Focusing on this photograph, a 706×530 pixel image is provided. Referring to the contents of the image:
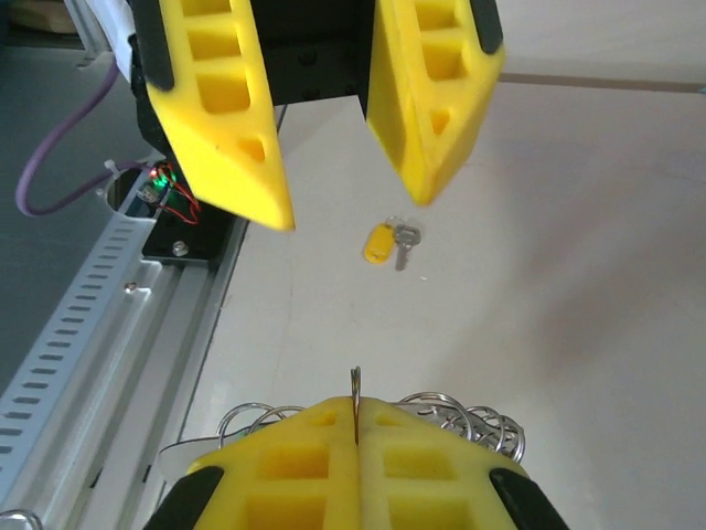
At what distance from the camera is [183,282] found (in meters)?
0.364

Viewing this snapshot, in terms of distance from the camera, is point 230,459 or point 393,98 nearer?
point 230,459

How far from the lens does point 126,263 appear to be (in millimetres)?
375

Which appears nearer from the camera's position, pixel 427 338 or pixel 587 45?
pixel 427 338

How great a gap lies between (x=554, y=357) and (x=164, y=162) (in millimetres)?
381

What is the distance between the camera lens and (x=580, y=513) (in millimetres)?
257

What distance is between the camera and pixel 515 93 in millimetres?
576

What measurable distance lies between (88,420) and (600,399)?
353mm

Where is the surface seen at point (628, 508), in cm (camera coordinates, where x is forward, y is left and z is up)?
(25.9, -16.7, -14.7)

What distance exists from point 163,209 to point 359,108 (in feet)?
0.908

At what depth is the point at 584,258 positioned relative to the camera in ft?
1.273

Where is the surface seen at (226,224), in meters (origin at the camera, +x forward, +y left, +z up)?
(0.395, 0.113, 0.037)

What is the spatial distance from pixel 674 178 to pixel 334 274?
1.282ft

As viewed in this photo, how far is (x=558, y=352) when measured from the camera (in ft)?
1.072

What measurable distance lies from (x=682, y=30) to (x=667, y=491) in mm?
604

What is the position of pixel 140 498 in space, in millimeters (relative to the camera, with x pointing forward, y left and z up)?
(258, 127, -141)

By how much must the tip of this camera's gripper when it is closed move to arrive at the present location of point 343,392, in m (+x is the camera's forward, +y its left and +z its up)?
(0.210, 0.006, -0.056)

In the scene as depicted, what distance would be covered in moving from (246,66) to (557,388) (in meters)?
0.304

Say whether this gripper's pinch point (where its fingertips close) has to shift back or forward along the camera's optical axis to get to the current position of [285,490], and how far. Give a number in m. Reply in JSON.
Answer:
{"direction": "back", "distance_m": 0.035}

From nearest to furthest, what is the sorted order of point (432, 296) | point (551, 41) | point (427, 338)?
point (427, 338) < point (432, 296) < point (551, 41)

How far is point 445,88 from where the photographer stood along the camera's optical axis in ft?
0.323

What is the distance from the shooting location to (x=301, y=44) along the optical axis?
0.465ft

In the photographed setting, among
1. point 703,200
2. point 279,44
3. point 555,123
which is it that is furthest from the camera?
point 555,123

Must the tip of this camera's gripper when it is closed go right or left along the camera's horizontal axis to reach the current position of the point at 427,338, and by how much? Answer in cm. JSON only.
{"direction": "right", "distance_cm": 5.7}

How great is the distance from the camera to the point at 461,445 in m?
0.071

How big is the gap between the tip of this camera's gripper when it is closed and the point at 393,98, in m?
0.080

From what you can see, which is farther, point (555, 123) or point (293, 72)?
point (555, 123)
